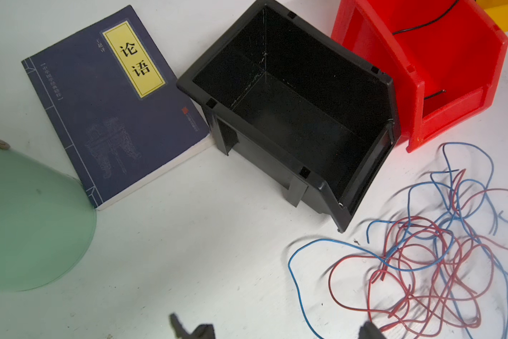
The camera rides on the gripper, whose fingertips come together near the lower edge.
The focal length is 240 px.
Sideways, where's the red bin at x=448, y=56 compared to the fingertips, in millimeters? right 191 millimeters
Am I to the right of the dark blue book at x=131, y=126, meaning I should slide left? yep
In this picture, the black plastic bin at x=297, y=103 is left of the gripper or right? right
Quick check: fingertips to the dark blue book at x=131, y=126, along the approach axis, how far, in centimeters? about 18.9 centimeters
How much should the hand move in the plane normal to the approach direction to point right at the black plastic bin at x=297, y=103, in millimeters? right 12 millimeters, then up 53 millimeters
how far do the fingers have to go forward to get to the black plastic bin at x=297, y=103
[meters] about 0.234 meters
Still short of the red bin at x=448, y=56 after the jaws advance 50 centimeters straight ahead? nope
